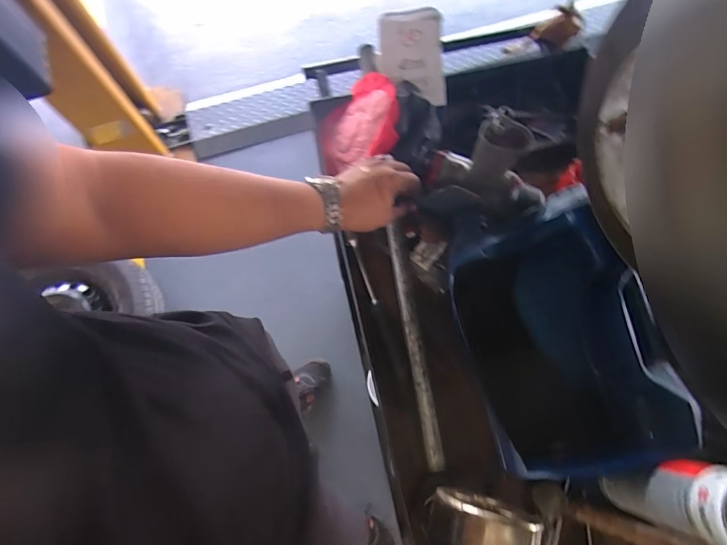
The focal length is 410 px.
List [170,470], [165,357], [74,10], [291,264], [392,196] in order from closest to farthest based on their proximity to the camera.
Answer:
[170,470] < [165,357] < [392,196] < [74,10] < [291,264]

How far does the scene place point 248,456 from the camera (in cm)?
32.9

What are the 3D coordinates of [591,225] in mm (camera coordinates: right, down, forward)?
(301, -62, 545)

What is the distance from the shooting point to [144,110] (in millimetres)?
1537

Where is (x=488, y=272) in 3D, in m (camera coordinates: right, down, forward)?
(0.184, -0.001, 0.605)

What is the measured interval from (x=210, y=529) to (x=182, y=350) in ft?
0.527

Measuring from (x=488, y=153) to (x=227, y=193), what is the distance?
281 millimetres

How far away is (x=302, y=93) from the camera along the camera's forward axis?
1.602 m

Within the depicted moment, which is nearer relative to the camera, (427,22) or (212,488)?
(212,488)

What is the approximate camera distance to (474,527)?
0.588ft

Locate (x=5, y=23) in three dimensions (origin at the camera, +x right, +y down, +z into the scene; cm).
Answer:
(-70.1, -48.7, 80.5)

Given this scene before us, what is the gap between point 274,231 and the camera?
0.455 m

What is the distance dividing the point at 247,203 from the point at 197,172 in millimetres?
53

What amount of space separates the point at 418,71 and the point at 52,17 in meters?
1.022

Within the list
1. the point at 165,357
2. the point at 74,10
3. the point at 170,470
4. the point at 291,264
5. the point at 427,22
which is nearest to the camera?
the point at 170,470

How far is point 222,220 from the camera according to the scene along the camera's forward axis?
0.410 metres

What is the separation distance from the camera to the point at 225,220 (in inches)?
16.19

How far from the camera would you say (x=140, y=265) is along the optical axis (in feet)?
4.434

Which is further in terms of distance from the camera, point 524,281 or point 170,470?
point 524,281

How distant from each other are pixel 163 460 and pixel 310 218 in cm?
28.0

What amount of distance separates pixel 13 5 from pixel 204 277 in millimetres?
902

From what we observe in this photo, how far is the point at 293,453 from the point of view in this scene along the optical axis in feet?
1.406

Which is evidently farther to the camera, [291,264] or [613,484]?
[291,264]
